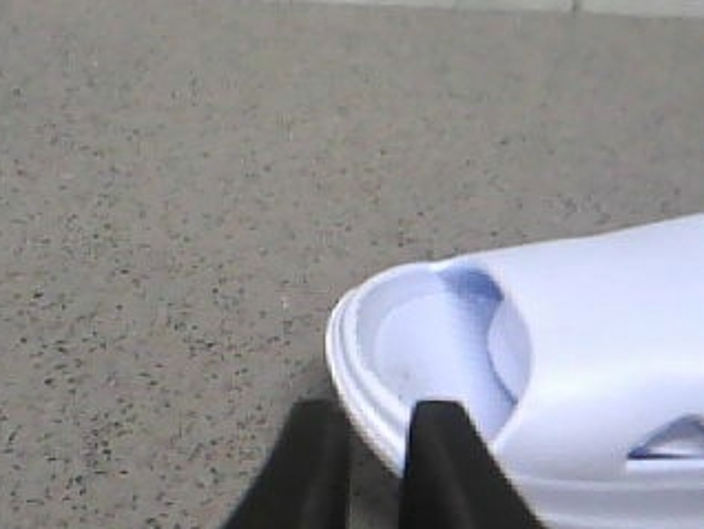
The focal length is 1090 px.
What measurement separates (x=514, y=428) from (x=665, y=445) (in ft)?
0.136

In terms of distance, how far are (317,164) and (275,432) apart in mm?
158

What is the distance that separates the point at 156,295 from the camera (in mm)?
370

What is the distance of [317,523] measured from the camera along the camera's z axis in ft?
0.290

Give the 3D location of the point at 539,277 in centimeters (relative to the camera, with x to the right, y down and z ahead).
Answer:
(5.4, 0.4, 31.4)

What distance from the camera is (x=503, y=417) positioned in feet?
0.959

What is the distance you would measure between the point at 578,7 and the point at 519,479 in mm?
411

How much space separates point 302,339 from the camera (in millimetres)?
359

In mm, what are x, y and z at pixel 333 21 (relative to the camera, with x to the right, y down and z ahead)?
(-10, -132, 582)

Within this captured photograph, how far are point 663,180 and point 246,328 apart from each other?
0.692 feet

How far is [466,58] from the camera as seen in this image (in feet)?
1.824

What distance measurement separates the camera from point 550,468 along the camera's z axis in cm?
28.5

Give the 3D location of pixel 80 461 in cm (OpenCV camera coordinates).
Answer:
(-7.4, 5.3, 30.7)

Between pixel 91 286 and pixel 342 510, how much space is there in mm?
289

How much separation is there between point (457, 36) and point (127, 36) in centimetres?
17.4

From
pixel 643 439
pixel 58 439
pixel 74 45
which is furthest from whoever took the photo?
pixel 74 45

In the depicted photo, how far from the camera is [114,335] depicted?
35.1 cm

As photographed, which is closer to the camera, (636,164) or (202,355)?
(202,355)

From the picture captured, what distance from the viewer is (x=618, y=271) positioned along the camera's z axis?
314 mm

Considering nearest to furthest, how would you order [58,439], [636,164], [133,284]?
[58,439] → [133,284] → [636,164]

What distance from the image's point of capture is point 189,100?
0.489 metres

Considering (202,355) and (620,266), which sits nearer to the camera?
(620,266)

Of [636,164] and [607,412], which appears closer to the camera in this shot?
[607,412]
